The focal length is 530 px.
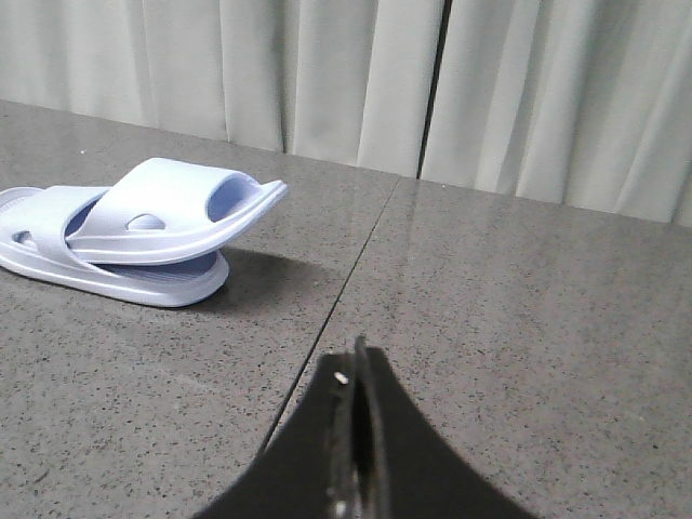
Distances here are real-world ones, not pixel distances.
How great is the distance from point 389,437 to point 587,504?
0.943 ft

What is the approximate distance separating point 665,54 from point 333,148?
1.370 feet

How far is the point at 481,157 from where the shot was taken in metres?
0.71

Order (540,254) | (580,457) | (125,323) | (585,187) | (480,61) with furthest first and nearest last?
(585,187) → (480,61) → (540,254) → (125,323) → (580,457)

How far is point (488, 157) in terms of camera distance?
0.71 m

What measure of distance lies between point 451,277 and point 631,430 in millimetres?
202

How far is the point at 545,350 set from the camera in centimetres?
42.7

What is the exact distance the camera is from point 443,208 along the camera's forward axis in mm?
660

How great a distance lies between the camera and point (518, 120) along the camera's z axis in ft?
2.23

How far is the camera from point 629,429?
360 mm

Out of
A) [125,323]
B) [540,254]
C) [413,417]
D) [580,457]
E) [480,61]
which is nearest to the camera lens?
[413,417]

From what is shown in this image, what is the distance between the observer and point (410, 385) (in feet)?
1.24

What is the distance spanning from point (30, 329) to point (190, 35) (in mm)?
491

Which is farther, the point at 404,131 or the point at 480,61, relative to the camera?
the point at 404,131

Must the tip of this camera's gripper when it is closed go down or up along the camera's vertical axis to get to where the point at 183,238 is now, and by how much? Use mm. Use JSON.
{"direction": "up", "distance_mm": 38}

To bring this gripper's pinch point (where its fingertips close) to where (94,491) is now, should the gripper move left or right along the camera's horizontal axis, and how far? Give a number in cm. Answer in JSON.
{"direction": "left", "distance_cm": 13.4}

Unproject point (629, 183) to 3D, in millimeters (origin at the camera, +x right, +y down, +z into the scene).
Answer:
(360, -80, 674)

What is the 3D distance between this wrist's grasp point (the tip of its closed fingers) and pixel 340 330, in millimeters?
309

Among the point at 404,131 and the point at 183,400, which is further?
the point at 404,131

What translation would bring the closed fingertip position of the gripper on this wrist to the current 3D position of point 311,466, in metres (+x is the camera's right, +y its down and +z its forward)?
(-0.007, -0.002, -0.044)

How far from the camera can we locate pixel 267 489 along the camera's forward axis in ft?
0.22

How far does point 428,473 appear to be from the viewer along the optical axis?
0.229 ft

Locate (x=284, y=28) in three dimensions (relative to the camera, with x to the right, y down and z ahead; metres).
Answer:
(-0.077, -0.291, 0.713)

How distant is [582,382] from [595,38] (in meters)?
0.42

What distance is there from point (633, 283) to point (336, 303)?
1.006ft

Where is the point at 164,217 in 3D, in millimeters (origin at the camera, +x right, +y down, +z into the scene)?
(-131, -21, 392)

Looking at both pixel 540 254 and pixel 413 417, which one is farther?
pixel 540 254
